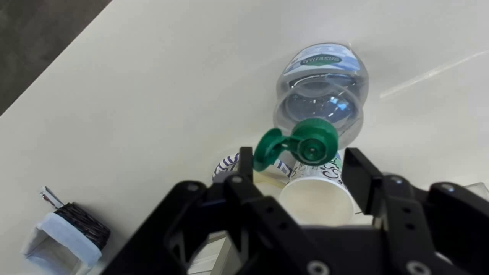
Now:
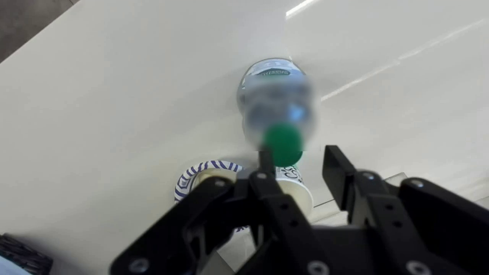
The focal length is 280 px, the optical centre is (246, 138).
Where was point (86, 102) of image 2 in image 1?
[134, 88]
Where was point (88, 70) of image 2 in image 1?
[136, 56]
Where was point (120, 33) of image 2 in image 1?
[163, 17]
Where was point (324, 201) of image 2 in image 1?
hidden
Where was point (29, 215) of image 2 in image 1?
[91, 189]
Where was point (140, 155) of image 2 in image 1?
[183, 141]
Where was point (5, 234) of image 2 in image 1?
[73, 203]
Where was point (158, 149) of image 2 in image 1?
[200, 137]
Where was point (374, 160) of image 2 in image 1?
[446, 164]
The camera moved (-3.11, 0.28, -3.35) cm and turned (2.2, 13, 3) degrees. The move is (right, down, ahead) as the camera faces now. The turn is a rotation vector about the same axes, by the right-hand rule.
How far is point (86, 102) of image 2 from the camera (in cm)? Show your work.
Match in image 1: (134, 88)
Lens distortion: small
With the camera's turn undone = (134, 88) rotated by (-2.2, -13, -3) degrees = (50, 102)
Shift in x = 50 - 86 = -36 px
Pixels from centre = 50 - 246 = -196 px
Depth = (focal length * move right - pixels from centre * move ahead) / shift = (280 * (-3.11) - (-196) * (-3.35)) / (-36) = (-870.8 - 656.6) / (-36) = -1527.4 / (-36) = 42.4 cm
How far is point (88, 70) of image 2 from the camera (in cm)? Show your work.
Match in image 1: (136, 56)
Lens distortion: small
With the camera's turn undone = (136, 56) rotated by (-2.2, -13, -3) degrees = (51, 66)
Shift in x = 51 - 88 = -37 px
Pixels from centre = 51 - 246 = -195 px
Depth = (focal length * move right - pixels from centre * move ahead) / shift = (280 * (-3.11) - (-195) * (-3.35)) / (-37) = (-870.8 - 653.25) / (-37) = -1524.05 / (-37) = 41.2 cm
